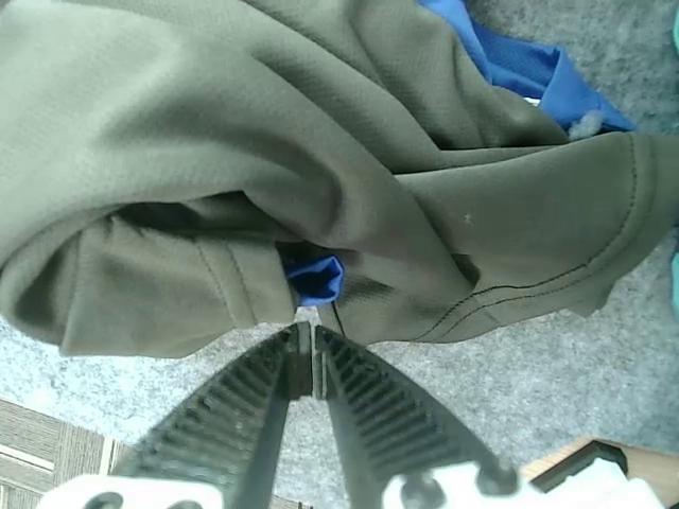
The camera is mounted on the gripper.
Checking pixel (481, 399) against pixel (293, 225), the farther from the camera turns out to be pixel (481, 399).
The Euclidean distance from pixel (676, 291) to pixel (293, 225) measures 16.9 cm.
The distance between the lens and the olive shirt seen at (265, 138) is 10.8 cm.
